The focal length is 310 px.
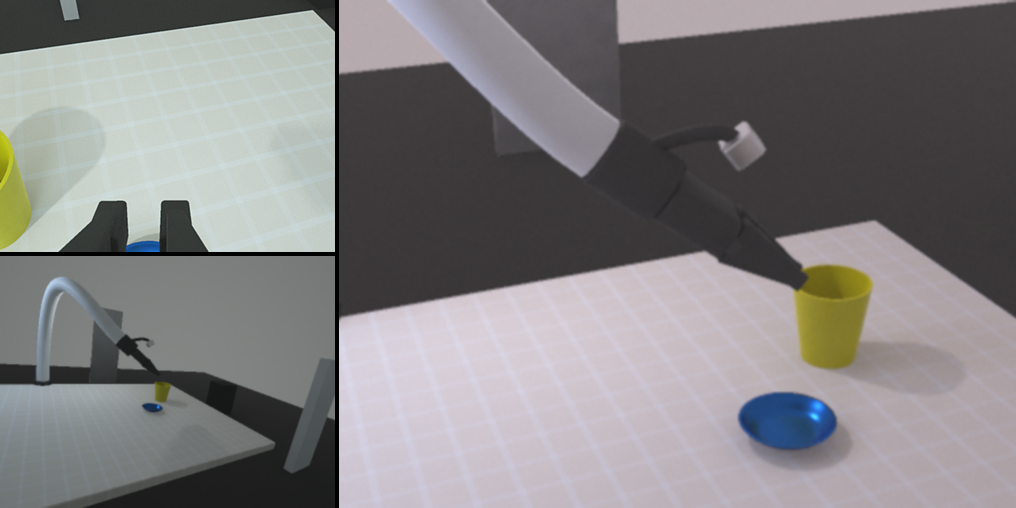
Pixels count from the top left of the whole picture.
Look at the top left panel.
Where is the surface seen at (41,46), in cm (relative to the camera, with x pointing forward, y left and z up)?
(167.2, 67.1, 42.4)

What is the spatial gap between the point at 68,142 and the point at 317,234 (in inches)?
10.90

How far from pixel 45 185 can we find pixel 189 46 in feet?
0.938

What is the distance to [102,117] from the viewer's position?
0.379m

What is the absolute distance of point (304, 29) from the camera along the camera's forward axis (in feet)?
1.695

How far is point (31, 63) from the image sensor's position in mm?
431

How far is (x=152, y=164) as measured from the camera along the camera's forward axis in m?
0.341

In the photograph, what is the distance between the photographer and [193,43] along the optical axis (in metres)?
0.478

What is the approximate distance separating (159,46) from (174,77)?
0.225 feet

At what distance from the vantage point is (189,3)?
2009 mm

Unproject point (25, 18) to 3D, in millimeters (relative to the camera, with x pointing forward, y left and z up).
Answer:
(1818, 820, 620)

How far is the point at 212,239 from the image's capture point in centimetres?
29.3

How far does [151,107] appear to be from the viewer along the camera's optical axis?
393 millimetres

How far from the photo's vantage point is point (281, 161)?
0.353 m

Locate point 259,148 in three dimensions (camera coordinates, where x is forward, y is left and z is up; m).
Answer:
(0.362, -0.107, -0.026)

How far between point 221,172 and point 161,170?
0.066 meters
